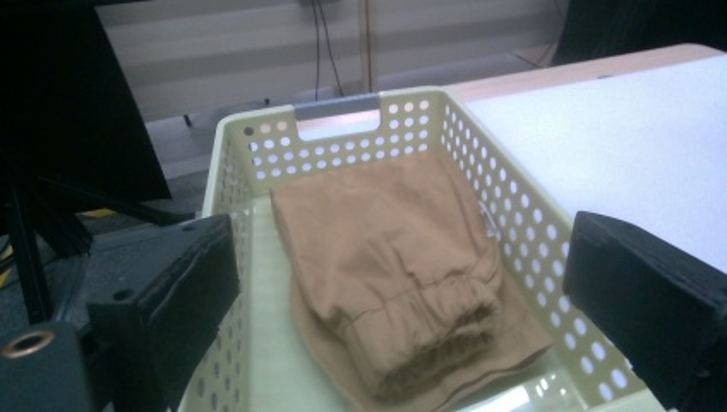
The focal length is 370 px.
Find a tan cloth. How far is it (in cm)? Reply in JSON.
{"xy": [417, 325], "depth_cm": 20.6}
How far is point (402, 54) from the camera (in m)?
1.589
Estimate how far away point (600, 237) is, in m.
0.083
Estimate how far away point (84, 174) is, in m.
1.130
